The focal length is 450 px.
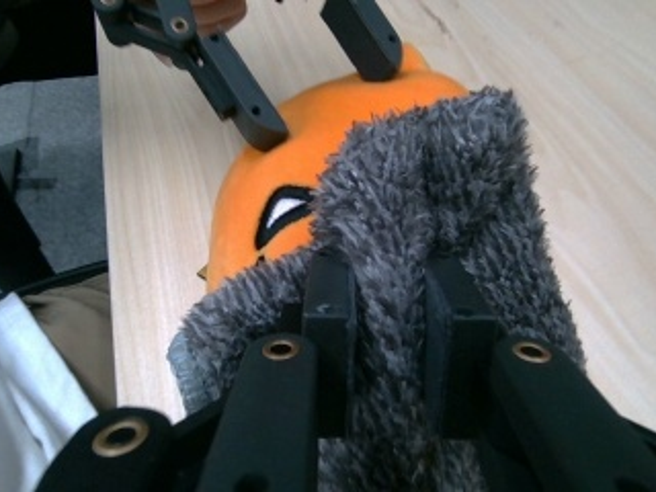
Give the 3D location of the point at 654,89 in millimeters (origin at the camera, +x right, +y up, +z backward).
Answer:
(214, 103, -285)

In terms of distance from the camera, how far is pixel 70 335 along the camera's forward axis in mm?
307

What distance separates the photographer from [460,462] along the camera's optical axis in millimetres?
80

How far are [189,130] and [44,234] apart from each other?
1.07 meters

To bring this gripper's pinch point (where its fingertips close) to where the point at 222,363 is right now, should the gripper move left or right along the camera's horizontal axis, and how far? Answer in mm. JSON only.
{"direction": "left", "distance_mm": 30}

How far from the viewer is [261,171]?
14.3cm

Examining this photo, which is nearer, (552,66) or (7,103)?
(552,66)

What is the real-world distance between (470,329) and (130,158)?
27.9 centimetres

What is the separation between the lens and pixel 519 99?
291 millimetres

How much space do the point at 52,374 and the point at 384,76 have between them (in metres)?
0.27

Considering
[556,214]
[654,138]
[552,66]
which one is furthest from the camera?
[552,66]

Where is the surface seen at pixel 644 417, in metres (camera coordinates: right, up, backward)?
(0.130, -0.070, -0.178)

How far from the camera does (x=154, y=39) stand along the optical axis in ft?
0.47

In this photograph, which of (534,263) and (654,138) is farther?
(654,138)

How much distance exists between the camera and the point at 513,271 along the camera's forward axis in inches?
3.42

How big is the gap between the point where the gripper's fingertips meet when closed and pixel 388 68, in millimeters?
90

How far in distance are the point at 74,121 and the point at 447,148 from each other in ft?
5.23

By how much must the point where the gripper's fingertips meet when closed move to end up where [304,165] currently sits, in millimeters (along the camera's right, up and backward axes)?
(-18, 31, -24)

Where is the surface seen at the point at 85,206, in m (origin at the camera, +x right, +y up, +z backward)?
(-0.648, 0.107, -1.197)

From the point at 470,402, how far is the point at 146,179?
258mm

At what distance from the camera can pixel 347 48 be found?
0.17m

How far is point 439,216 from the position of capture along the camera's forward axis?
0.275 ft

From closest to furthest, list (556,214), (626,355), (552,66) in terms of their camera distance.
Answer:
(626,355), (556,214), (552,66)

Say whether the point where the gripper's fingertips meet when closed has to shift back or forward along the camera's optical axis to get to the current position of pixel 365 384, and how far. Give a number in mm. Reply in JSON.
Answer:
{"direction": "back", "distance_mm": 35}

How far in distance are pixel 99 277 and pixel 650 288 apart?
376 millimetres

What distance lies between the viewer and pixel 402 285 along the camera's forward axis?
7.9 centimetres

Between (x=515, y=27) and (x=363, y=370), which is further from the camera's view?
(x=515, y=27)
